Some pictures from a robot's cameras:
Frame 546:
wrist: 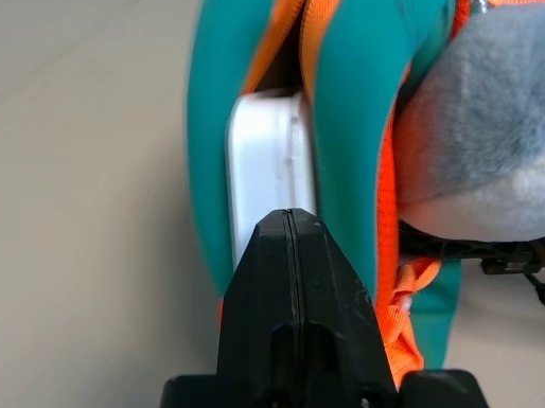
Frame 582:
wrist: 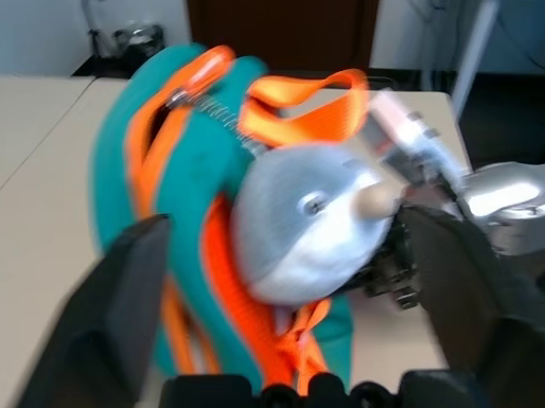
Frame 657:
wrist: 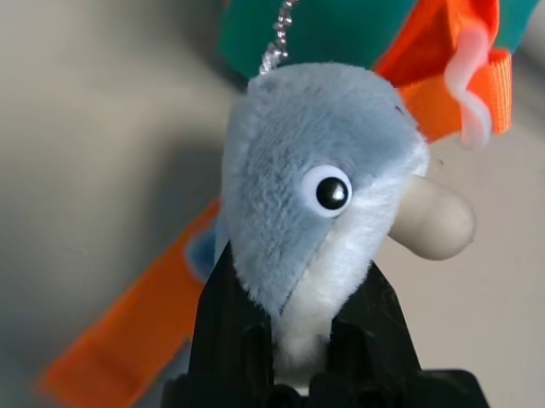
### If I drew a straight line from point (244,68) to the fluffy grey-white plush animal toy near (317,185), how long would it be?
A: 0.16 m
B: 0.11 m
B: 0.11 m

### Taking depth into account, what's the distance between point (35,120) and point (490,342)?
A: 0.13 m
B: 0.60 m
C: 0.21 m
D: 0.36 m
C: 0.21 m

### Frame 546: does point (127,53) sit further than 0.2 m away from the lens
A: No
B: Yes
B: Yes

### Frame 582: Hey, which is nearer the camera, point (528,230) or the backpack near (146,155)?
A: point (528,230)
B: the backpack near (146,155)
B: the backpack near (146,155)

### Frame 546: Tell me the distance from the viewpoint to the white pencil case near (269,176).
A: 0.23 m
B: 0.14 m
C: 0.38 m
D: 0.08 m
B: 0.14 m

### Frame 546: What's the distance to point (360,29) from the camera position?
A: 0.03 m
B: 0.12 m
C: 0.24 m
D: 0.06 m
B: 0.12 m

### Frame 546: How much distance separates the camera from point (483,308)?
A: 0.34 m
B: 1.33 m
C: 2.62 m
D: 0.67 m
A: 0.34 m

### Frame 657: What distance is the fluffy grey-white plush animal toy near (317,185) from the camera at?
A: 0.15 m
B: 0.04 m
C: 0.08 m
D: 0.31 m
C: 0.08 m

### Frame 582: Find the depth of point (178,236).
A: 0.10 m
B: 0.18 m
B: 0.18 m

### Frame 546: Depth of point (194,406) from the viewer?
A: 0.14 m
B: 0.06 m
B: 0.06 m

